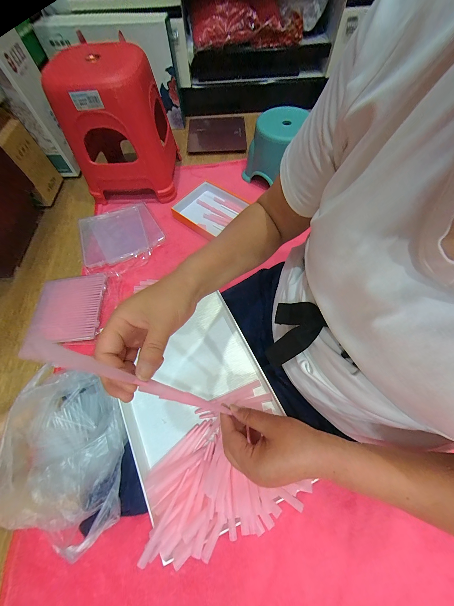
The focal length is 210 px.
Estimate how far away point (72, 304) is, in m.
0.611
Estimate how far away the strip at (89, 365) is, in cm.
20.7
